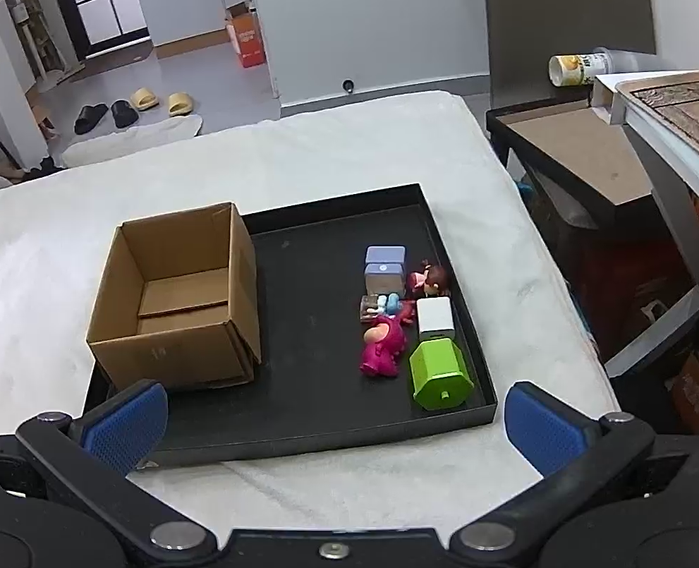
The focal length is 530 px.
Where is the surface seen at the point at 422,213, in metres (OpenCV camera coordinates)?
(0.099, -0.096, 0.711)

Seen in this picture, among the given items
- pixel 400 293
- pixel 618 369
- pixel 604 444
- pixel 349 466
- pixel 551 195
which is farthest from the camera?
pixel 618 369

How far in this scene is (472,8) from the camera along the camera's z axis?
5.643 feet

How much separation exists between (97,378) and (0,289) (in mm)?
373

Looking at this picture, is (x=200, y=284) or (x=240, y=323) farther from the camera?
(x=200, y=284)

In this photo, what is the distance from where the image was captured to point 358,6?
1.72m

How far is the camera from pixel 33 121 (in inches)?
78.64

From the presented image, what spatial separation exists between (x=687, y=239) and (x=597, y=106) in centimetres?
25.9

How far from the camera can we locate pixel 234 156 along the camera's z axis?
911mm

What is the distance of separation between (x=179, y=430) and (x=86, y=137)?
83.69 inches

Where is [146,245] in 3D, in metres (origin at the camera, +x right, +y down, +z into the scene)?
(-0.258, -0.048, 0.637)

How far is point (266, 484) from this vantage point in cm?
46.6

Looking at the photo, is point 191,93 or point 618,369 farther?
point 191,93

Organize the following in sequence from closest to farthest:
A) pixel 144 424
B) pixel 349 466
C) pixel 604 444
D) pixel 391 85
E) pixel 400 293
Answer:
pixel 604 444 < pixel 144 424 < pixel 349 466 < pixel 400 293 < pixel 391 85

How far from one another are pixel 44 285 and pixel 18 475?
0.78 m

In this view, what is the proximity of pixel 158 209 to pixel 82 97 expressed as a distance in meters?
2.37

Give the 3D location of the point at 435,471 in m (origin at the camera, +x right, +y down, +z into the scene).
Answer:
(0.078, 0.169, 0.450)

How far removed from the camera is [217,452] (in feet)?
1.55

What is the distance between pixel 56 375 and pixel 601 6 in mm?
1186

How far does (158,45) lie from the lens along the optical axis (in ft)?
9.22

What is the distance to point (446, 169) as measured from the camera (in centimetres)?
77.9

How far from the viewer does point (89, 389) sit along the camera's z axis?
1.726 ft

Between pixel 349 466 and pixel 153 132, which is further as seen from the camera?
pixel 153 132
